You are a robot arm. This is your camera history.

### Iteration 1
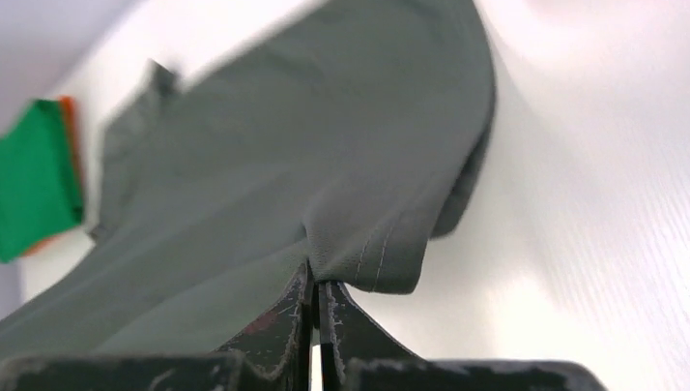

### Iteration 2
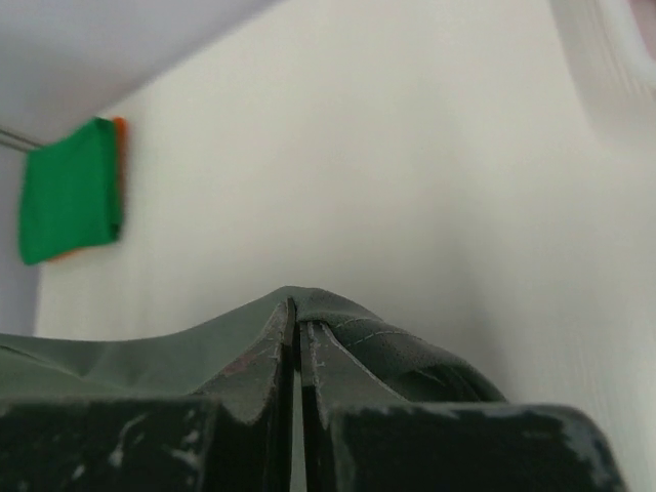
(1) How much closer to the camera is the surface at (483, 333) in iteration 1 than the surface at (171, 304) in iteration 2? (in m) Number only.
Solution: 0.290
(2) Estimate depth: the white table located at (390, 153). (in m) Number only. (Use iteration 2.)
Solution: 0.474
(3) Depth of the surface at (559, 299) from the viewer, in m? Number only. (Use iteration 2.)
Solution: 0.363
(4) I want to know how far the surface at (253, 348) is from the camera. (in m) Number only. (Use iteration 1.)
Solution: 0.075
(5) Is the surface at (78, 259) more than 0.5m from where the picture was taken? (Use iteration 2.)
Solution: yes
